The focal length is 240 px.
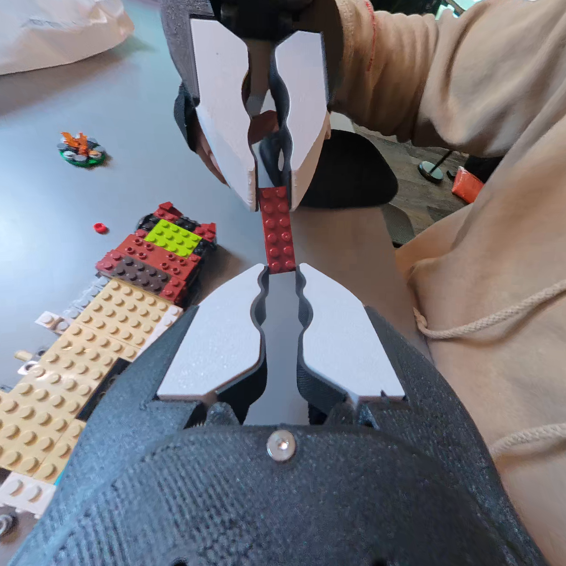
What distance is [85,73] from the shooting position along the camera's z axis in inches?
10.36

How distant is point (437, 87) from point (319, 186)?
16.2 cm

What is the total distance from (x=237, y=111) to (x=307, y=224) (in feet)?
0.491

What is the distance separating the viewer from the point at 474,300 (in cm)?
20.0

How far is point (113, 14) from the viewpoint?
0.913 ft

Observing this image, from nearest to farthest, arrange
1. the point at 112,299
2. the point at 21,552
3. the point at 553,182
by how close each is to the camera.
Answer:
the point at 21,552 < the point at 112,299 < the point at 553,182

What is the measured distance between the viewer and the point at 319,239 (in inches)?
10.00

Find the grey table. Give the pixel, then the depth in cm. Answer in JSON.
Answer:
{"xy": [147, 116], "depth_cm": 26.1}

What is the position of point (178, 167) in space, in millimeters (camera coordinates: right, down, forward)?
(-106, -117, 241)

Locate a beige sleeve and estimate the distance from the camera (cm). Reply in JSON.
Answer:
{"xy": [444, 76], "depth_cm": 25.0}

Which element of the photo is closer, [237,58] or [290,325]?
[237,58]

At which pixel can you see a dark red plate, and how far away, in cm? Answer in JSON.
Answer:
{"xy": [278, 229], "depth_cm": 13.6}

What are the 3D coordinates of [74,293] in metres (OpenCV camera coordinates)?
(-0.142, 0.007, 0.162)

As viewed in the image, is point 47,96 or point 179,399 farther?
point 47,96

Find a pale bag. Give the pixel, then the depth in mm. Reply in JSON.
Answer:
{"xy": [58, 33], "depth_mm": 244}

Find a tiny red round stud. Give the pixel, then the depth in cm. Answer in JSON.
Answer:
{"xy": [100, 227], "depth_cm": 18.7}

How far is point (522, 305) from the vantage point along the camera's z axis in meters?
0.168

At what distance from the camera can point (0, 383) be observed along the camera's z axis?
0.430ft

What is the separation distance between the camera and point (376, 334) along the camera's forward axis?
0.083 metres

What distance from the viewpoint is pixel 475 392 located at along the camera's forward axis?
0.612ft

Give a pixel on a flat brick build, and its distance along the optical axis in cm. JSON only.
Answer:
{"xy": [101, 306], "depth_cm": 14.6}

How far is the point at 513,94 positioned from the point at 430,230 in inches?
5.20
